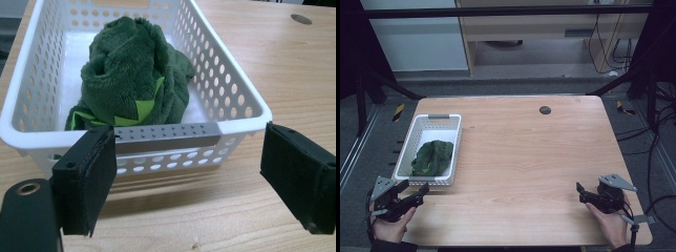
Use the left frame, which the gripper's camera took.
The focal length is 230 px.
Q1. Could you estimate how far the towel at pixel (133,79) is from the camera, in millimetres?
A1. ~155 mm.

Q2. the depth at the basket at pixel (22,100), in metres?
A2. ~0.146 m.

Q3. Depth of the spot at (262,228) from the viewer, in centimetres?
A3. ~18.6 cm.

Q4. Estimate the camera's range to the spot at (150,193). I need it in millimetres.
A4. ~190 mm.

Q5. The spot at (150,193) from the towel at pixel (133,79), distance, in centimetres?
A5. ~9.5 cm.

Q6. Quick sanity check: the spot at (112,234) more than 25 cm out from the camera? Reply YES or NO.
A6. NO.

